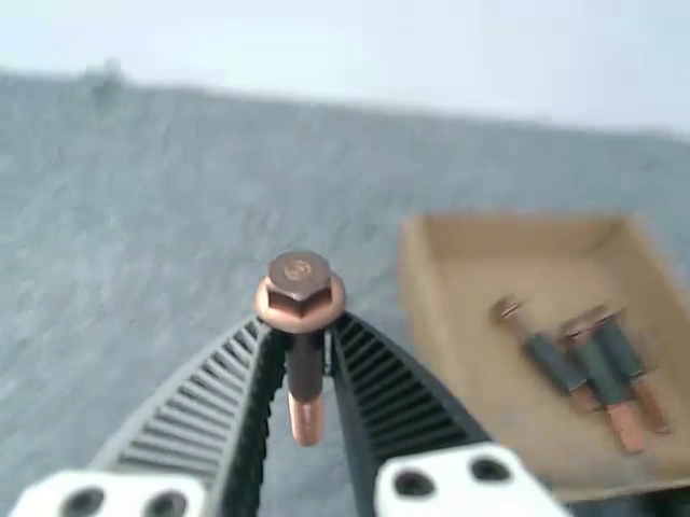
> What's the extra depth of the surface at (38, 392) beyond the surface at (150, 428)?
approximately 13.6cm
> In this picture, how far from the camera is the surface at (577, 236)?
approximately 29.3cm
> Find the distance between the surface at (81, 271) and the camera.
approximately 25.9cm
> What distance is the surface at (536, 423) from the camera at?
approximately 23.7cm
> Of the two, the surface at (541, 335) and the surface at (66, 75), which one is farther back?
the surface at (66, 75)
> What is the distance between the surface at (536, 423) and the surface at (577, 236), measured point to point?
approximately 11.9cm
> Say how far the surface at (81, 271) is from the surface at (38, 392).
approximately 6.6cm
